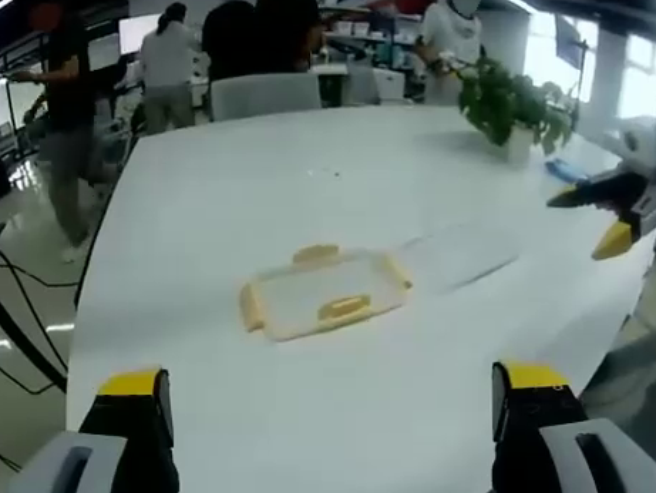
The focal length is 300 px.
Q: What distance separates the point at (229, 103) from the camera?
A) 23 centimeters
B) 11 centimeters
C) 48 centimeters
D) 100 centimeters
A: D
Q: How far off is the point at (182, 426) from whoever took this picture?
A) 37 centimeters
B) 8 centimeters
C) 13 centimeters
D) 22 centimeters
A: D
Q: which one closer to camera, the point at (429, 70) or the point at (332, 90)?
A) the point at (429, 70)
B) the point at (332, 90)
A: A
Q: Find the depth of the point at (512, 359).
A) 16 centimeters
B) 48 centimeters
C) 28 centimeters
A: C
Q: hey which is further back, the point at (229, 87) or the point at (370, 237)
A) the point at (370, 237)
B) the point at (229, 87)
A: B
